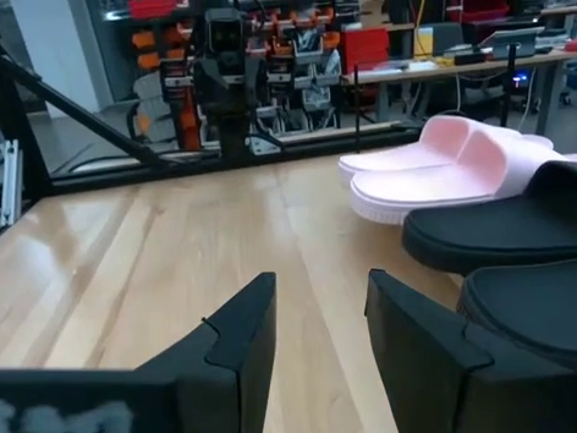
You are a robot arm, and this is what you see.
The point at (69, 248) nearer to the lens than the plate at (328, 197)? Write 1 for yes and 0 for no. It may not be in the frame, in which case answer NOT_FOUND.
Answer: NOT_FOUND
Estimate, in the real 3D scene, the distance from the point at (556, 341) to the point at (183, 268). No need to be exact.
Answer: about 343mm
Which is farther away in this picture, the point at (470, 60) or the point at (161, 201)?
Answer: the point at (470, 60)
